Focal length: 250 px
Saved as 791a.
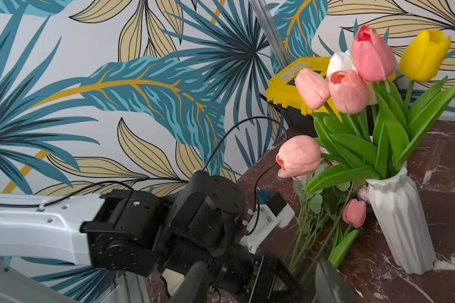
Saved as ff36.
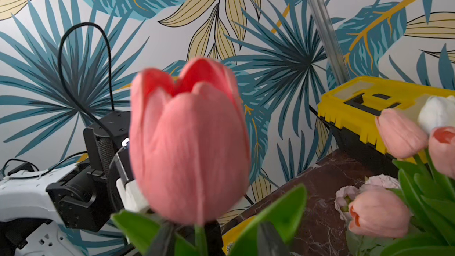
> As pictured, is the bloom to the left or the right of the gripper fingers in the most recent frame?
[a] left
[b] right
[b]
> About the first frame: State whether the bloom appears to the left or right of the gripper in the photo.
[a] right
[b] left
[a]
